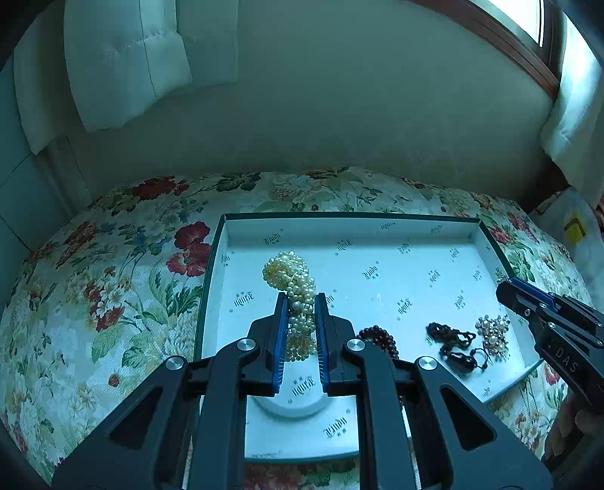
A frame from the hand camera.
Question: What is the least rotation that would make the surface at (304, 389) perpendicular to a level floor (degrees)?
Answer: 89 deg

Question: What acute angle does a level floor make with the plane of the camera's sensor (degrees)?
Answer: 42 deg

